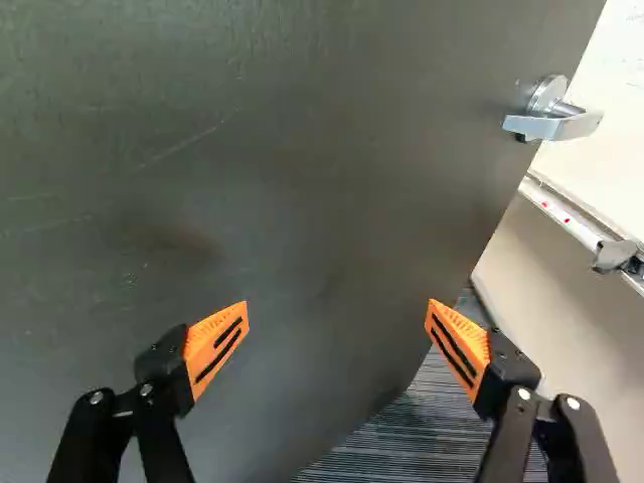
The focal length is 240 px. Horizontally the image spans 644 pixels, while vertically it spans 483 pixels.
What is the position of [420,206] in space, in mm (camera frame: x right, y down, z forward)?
(114, -57, 304)

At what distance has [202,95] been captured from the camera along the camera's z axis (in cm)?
13.3

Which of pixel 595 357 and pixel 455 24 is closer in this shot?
pixel 455 24

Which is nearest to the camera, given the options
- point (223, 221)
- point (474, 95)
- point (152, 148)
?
point (152, 148)

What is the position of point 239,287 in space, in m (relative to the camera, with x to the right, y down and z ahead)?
(-0.085, 0.033, 0.224)

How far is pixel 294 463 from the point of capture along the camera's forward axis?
0.673 metres

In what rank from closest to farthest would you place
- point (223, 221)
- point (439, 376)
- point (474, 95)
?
point (223, 221), point (474, 95), point (439, 376)

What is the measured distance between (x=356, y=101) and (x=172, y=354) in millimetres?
203

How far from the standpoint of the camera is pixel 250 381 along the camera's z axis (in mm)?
323

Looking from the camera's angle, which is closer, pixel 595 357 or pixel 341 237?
pixel 341 237

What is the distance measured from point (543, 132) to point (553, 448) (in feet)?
1.008

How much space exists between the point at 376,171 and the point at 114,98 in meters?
0.191

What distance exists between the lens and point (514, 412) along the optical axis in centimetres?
9.4

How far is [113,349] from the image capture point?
0.188 meters

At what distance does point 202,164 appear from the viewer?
151 millimetres

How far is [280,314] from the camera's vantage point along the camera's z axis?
27.8 cm

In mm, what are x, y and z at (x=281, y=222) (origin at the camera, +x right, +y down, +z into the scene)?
(-43, -25, 207)

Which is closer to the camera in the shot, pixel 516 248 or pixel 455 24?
pixel 455 24

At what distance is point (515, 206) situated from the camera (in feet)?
4.161

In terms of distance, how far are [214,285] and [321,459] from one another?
908mm

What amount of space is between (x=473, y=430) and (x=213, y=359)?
112.8 cm

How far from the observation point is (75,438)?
0.270 feet

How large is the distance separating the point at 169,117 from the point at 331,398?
23.08 inches
